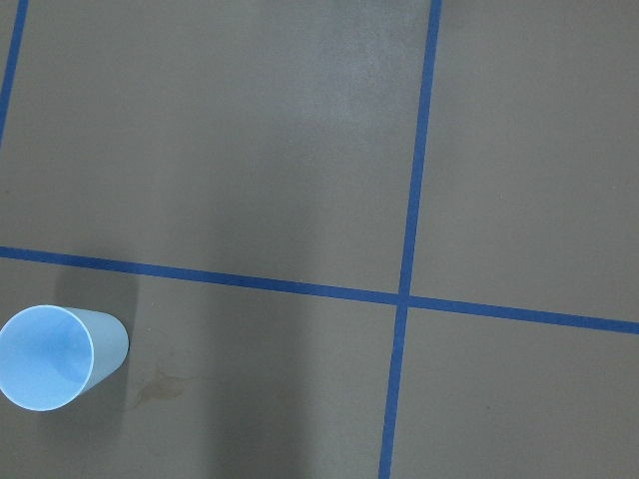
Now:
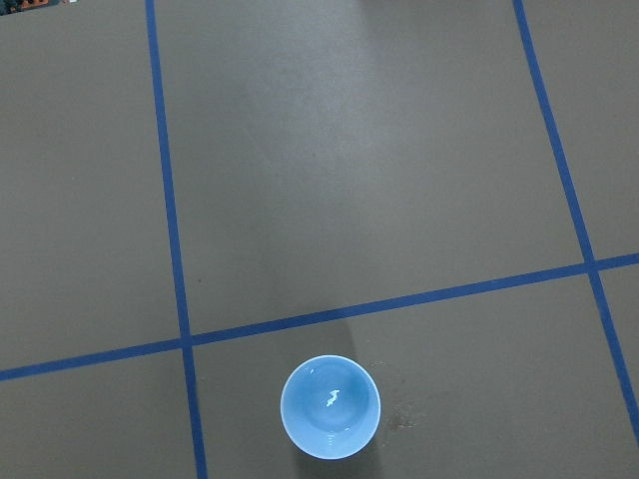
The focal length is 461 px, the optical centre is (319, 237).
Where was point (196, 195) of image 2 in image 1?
[31, 101]
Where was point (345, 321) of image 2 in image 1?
[137, 278]
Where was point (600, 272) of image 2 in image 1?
[409, 309]
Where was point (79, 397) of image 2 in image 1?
out of view
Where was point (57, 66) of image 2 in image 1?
out of view
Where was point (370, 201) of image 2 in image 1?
[204, 162]
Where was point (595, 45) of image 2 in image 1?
[504, 66]
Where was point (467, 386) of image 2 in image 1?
[233, 379]
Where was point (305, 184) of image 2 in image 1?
[144, 124]
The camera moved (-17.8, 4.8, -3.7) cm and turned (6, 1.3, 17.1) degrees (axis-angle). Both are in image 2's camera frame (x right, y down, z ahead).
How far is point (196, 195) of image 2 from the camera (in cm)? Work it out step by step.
In image 1: (31, 101)
Lens distortion: small
With the camera's turn undone = (31, 101) rotated by (-6, -1.3, -17.1) degrees = (1, 241)
Shift in x = 1 - 196 = -195 px
Pixels from centre = 1 - 319 = -318 px
Depth = (focal length × move right - pixels from centre × move ahead) / shift = (461 × (-17.8) - (-318) × (-3.7)) / (-195) = (-8205.8 - 1176.6) / (-195) = -9382.4 / (-195) = 48.1 cm
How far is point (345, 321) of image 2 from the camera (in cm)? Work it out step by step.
In image 1: (137, 278)
Lens distortion: small
With the camera's turn undone = (137, 278) rotated by (-6, -1.3, -17.1) degrees = (149, 382)
Shift in x = 149 - 345 = -196 px
Pixels from centre = 149 - 319 = -170 px
Depth = (focal length × move right - pixels from centre × move ahead) / shift = (461 × (-17.8) - (-170) × (-3.7)) / (-196) = (-8205.8 - 629) / (-196) = -8834.8 / (-196) = 45.1 cm
